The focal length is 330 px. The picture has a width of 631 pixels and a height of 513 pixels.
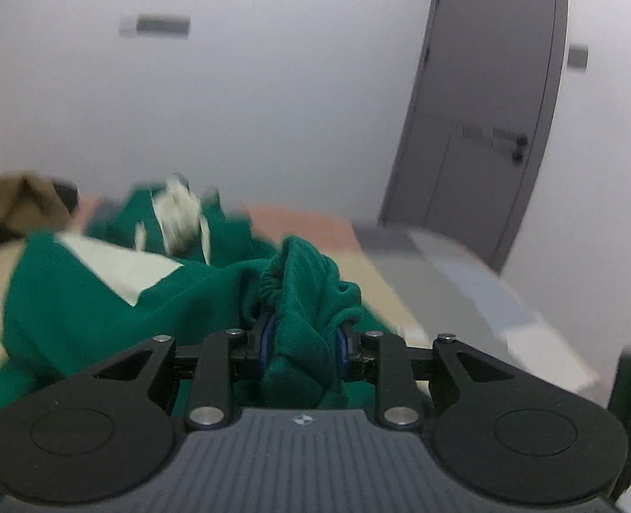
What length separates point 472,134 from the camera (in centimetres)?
134.2

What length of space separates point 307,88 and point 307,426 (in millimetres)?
1748

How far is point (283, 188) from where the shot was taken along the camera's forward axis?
1776 mm

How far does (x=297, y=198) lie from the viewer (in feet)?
6.011

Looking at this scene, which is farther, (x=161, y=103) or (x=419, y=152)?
(x=419, y=152)

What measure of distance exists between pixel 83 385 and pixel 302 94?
5.695 feet

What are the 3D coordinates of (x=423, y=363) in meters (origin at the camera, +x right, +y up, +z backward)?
(0.033, -0.033, -0.095)

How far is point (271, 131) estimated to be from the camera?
5.292 feet

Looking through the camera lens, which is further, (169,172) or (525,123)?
(169,172)

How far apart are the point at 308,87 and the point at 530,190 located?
117.1 cm

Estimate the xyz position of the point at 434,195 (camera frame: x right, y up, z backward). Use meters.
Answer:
(0.608, 0.305, -1.601)

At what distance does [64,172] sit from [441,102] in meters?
2.017

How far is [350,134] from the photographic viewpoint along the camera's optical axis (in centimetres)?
173.9

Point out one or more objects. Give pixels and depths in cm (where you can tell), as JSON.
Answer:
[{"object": "grey door", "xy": [480, 140], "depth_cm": 129.6}, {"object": "patchwork cover", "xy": [458, 263], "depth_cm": 74.7}, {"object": "plain white wall", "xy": [238, 96], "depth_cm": 147.7}, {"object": "cream panel", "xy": [119, 267]}, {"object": "green hoodie", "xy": [85, 312]}]

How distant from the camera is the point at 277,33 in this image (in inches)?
54.01

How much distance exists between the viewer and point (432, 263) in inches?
28.14

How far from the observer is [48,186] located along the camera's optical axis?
0.463 meters

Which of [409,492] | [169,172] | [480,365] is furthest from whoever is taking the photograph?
[169,172]
